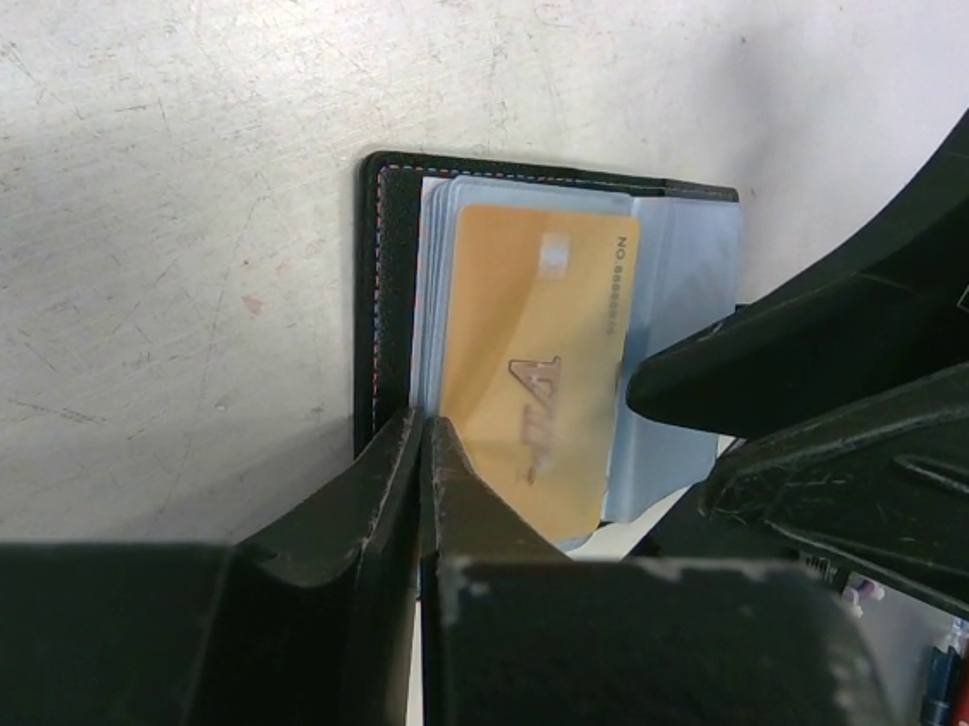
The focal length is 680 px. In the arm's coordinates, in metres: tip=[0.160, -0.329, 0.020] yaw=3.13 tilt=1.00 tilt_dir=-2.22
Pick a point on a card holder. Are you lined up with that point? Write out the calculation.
Card holder: at (392, 175)
Spot straight below the gripper: (401, 422)
Offset right in the image ≈ -0.007 m
Offset up in the image ≈ 0.054 m
Image right, in the arm's axes = (cos(yaw), sin(yaw)) = (cos(3.13), sin(3.13)) = (-1.000, 0.012)
Image up, in the arm's axes = (-sin(yaw), cos(yaw)) = (-0.012, -1.000)
Move = offset right · image right + offset up · image up = -0.007 · (-1.000, 0.012) + 0.054 · (-0.012, -1.000) = (0.006, -0.054) m
Goal = tip + move = (0.160, -0.329) + (0.006, -0.054) = (0.166, -0.383) m
Length of the move = √(0.006² + (-0.054)²) = 0.054 m
Lined up (within 0.02 m)? 0.054 ≥ 0.02, so no
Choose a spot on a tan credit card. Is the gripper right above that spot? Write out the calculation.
Tan credit card: at (542, 278)
Spot straight below the gripper: (401, 422)
Offset right in the image ≈ 0.031 m
Offset up in the image ≈ 0.033 m
Image right, in the arm's axes = (cos(yaw), sin(yaw)) = (cos(3.13), sin(3.13)) = (-1.000, 0.012)
Image up, in the arm's axes = (-sin(yaw), cos(yaw)) = (-0.012, -1.000)
Move = offset right · image right + offset up · image up = 0.031 · (-1.000, 0.012) + 0.033 · (-0.012, -1.000) = (-0.031, -0.033) m
Goal = tip + move = (0.160, -0.329) + (-0.031, -0.033) = (0.129, -0.362) m
Length of the move = √((-0.031)² + (-0.033)²) = 0.045 m
Lined up (within 0.02 m)? 0.045 ≥ 0.02, so no
